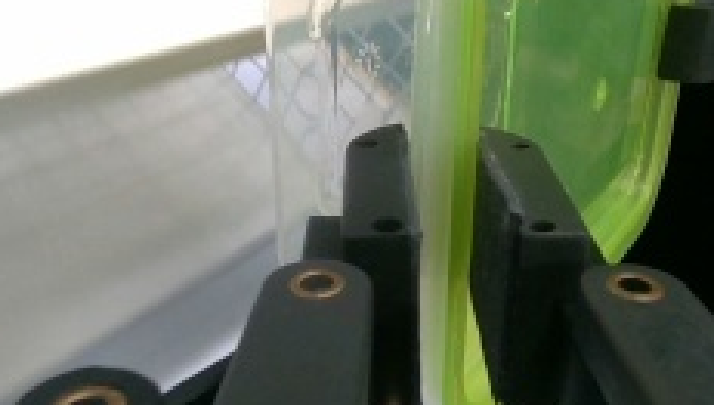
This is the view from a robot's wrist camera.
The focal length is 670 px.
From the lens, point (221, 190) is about forty-four centimetres away.
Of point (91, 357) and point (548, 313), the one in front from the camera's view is point (548, 313).
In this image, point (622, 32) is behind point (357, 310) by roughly thirteen centimetres.
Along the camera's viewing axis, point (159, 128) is forty-five centimetres out.
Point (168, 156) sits forty-four centimetres from the camera.
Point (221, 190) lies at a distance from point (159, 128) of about six centimetres.
